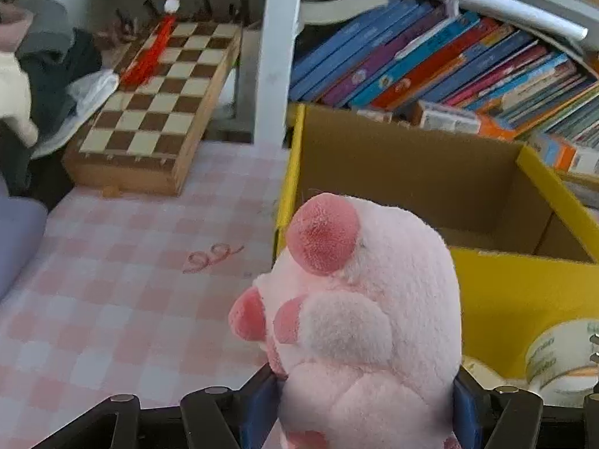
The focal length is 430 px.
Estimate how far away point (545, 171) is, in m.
0.374
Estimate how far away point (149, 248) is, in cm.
35.7
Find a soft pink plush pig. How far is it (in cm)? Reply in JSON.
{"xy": [364, 330], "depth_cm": 11.0}
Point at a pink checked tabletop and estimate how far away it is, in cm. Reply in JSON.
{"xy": [104, 272], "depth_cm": 32.1}
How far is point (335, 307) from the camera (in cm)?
11.0
